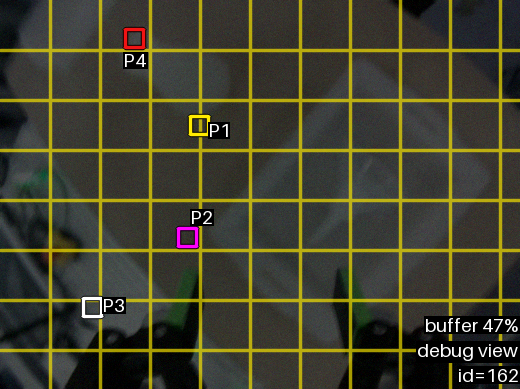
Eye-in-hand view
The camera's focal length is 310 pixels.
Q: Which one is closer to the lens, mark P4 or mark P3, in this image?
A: mark P4
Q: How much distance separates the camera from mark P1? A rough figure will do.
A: 466 millimetres
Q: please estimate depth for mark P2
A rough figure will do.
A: 479 millimetres
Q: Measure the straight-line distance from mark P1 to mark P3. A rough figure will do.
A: 617 millimetres
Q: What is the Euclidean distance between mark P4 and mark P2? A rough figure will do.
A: 384 millimetres
